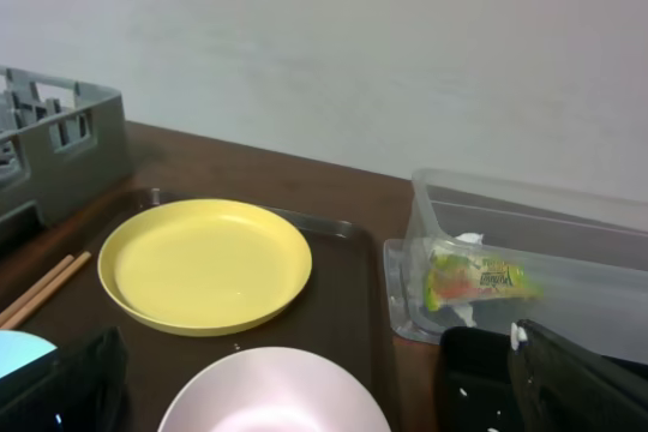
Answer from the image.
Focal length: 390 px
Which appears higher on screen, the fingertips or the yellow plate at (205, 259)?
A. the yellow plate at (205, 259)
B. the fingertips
A
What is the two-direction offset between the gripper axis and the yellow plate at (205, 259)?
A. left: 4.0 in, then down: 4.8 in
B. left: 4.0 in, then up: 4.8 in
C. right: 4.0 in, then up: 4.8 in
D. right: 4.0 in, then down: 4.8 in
A
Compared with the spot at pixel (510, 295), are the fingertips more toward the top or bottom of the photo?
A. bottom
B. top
A
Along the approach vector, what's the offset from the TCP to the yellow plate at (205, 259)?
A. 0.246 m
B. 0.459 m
A
